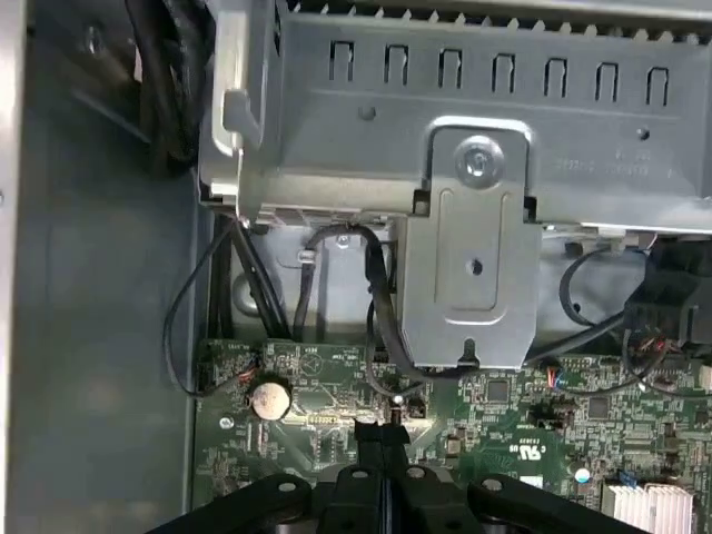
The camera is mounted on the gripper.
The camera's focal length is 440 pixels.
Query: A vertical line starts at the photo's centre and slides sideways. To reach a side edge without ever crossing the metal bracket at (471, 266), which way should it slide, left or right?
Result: Left
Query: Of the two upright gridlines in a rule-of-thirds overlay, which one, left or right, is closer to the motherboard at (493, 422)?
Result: Right
